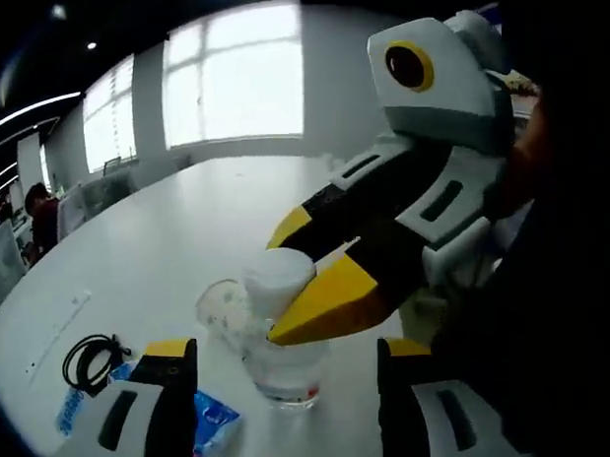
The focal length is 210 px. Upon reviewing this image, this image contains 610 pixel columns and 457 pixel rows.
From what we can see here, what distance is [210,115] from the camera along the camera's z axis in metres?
2.058

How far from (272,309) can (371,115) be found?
208.6cm

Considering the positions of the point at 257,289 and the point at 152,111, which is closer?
the point at 257,289

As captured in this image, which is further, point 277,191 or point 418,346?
point 277,191

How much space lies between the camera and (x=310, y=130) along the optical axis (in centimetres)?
192.8

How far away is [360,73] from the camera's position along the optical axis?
5.027ft

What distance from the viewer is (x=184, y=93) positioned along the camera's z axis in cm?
192.3

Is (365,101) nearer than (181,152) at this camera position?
Yes

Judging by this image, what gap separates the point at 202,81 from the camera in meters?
1.840

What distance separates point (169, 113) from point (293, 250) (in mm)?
3104

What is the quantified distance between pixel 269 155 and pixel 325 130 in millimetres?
651

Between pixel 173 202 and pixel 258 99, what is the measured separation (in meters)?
1.779

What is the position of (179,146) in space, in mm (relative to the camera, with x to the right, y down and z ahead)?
(-1609, -1102, 2224)

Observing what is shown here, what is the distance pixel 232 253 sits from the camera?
40.3cm

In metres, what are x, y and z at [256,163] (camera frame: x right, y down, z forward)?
(-0.307, -0.418, 1.280)

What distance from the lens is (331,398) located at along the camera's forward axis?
166 mm

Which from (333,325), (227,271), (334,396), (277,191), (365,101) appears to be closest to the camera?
(333,325)

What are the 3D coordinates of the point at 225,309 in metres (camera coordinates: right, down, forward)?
(-0.087, 0.089, 0.205)

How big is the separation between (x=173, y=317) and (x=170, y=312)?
0.012 meters

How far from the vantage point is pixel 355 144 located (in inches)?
74.35

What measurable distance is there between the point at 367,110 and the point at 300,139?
2.409 feet

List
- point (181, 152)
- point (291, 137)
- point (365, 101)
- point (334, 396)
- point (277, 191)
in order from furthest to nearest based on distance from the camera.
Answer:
point (181, 152)
point (291, 137)
point (365, 101)
point (277, 191)
point (334, 396)

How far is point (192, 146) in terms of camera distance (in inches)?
87.04
